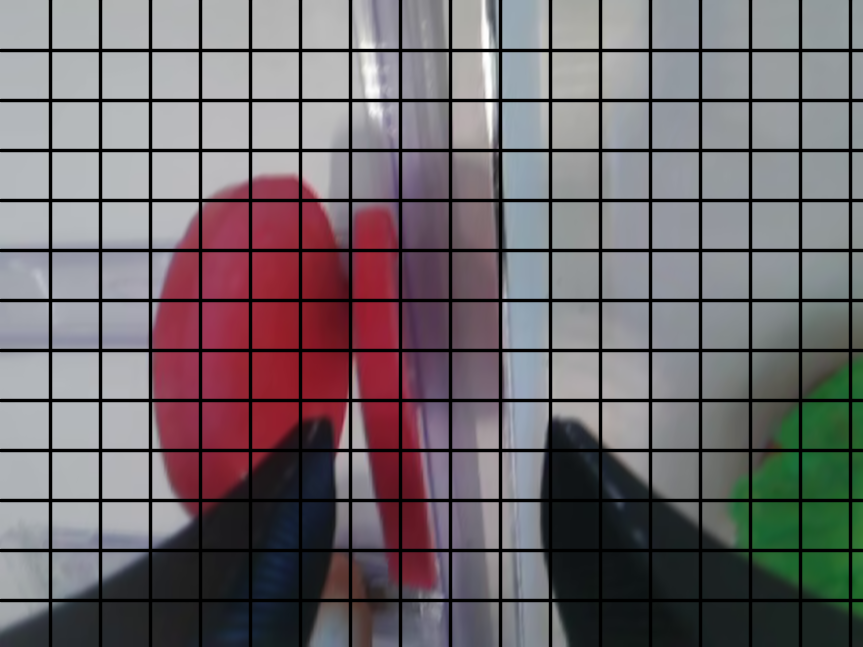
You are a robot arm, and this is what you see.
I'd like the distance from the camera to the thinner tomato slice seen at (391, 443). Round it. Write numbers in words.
Twelve centimetres

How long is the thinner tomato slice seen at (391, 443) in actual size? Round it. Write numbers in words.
Eight centimetres

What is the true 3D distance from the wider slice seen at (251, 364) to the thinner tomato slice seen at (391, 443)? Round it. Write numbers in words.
Three centimetres

